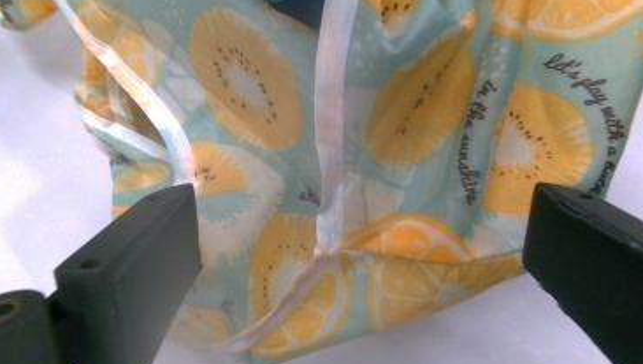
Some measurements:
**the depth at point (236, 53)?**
Point (236, 53) sits about 4.6 inches away.

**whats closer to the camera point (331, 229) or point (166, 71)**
Point (331, 229), it seems.

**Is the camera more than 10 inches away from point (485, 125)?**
nope

